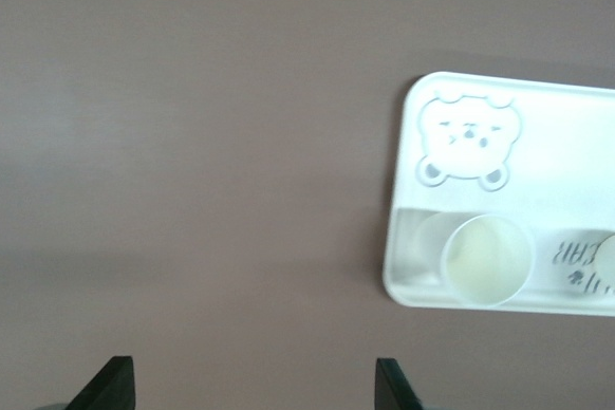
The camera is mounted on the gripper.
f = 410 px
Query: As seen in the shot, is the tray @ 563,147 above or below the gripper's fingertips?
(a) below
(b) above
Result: b
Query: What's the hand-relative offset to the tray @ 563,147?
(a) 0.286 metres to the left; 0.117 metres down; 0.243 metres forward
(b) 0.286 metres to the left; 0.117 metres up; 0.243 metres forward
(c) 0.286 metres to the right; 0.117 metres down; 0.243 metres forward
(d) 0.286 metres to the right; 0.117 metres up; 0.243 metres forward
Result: d
